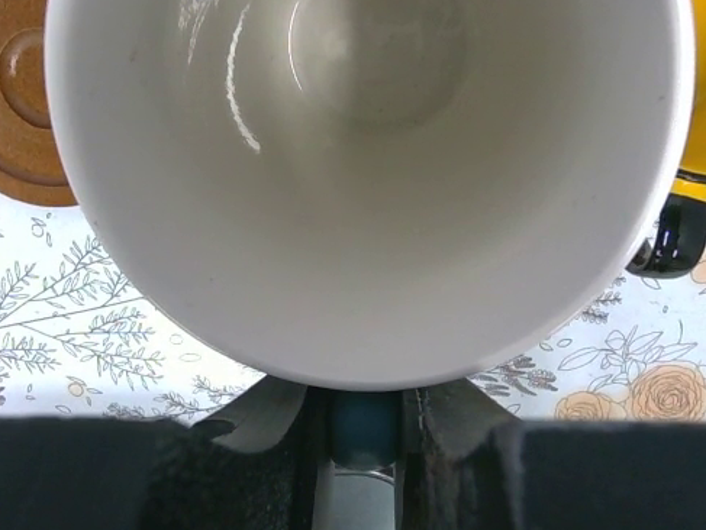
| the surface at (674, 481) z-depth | 3.1 cm |
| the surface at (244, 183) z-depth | 10.2 cm |
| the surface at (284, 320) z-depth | 8.7 cm |
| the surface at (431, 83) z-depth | 11.5 cm |
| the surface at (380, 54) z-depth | 11.4 cm |
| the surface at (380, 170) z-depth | 11.3 cm |
